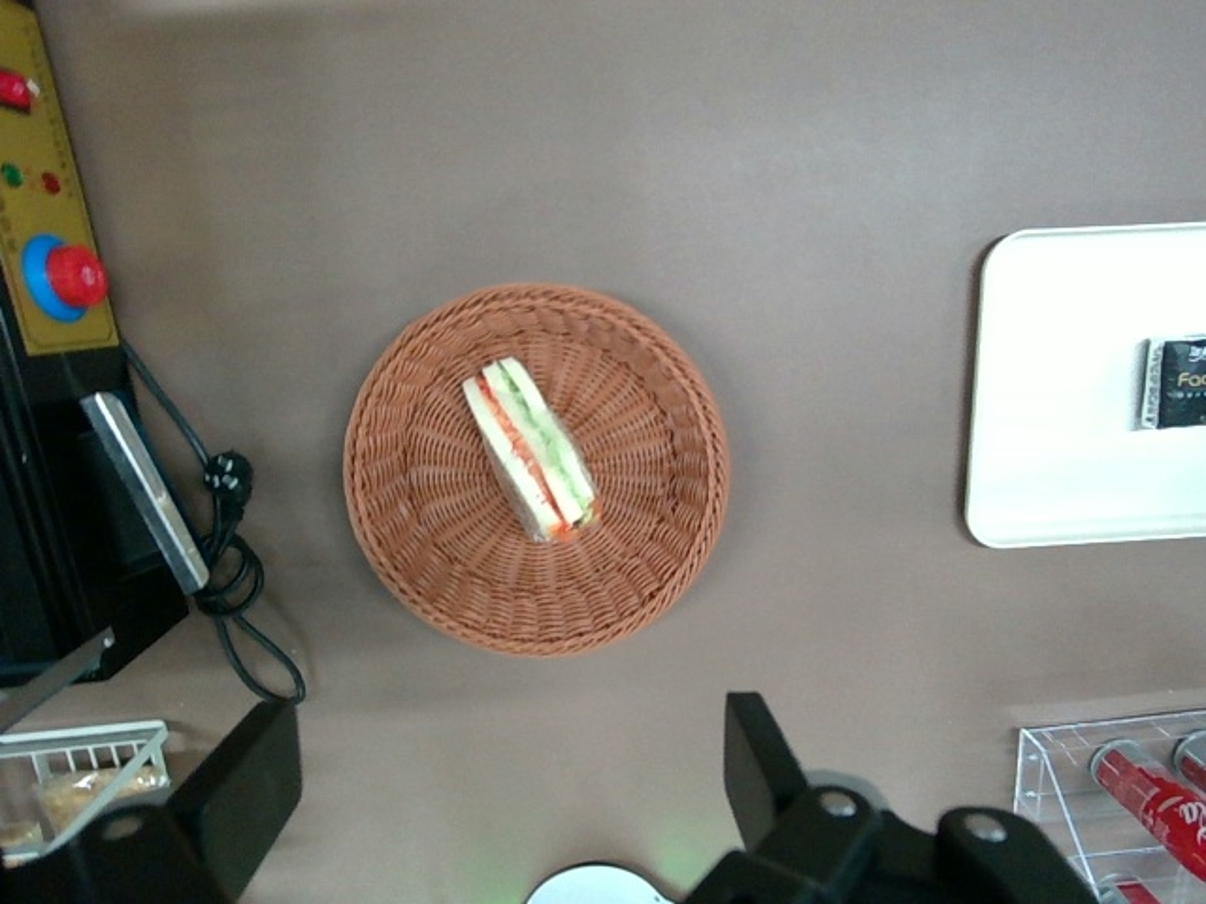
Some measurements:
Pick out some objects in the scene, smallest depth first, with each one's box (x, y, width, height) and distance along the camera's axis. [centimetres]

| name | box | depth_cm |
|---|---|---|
| wrapped sandwich | [462, 358, 135, 184] | 51.8 |
| red soda can | [1089, 740, 117, 141] | 60.5 |
| round wicker basket | [345, 284, 384, 371] | 60.7 |
| white tray | [965, 222, 241, 326] | 62.3 |
| packaged bread | [38, 767, 130, 67] | 65.5 |
| white plastic basket | [0, 719, 170, 142] | 66.3 |
| clear plastic bin | [1014, 710, 192, 194] | 70.3 |

